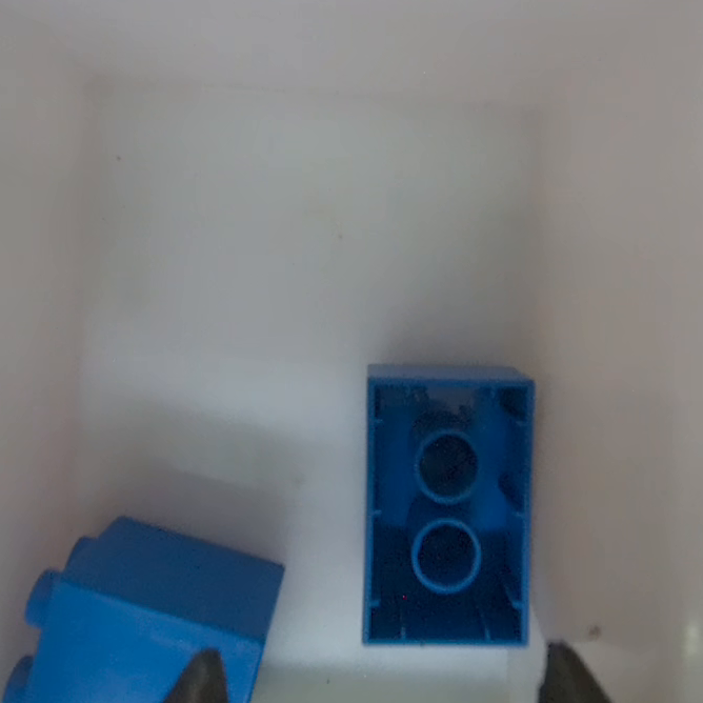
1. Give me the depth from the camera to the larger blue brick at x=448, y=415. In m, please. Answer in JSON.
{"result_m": 0.134}
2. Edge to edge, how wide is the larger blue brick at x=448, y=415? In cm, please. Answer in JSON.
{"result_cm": 3.1}
